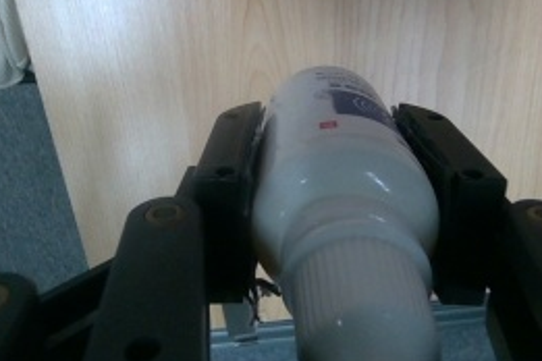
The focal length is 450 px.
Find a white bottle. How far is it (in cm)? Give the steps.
Position in the image: (343, 185)
Edges: (252, 218), (439, 218)
Apparent size = 439 - 252 = 187 px
Actual size ~ 3.2 cm
Depth = focal length * actual size / apparent size = 450 * 3.2 / 187 = 7.7 cm
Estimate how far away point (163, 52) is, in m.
0.256
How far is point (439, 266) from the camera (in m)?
0.079
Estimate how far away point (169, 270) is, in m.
0.060
